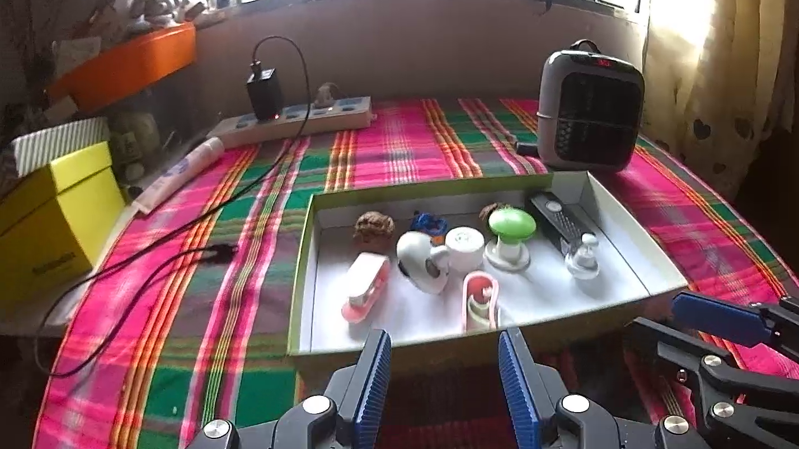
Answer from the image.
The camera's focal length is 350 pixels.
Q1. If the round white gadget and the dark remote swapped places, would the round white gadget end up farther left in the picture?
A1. no

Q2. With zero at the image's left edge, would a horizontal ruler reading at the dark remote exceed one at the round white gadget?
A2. yes

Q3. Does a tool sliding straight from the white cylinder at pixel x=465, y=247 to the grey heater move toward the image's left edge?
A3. no

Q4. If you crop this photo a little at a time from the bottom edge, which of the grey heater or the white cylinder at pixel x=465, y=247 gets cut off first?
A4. the white cylinder

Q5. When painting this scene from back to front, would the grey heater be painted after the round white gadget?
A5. no

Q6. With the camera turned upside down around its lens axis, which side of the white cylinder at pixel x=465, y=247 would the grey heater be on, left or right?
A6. left

